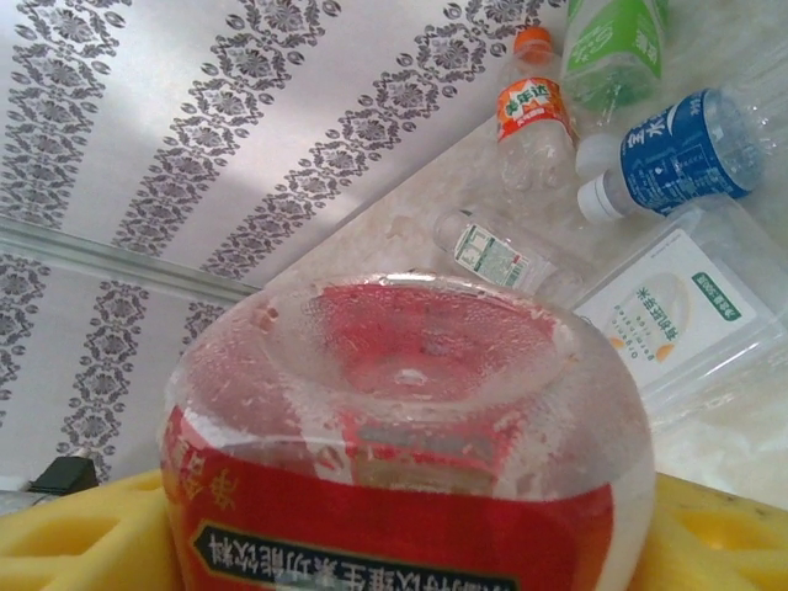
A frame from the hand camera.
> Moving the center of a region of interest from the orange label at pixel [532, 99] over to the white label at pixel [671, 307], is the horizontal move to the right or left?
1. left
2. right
2.
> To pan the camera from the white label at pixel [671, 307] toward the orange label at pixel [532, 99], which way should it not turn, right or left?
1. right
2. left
1.
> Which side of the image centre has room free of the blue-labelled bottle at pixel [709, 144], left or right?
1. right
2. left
2.
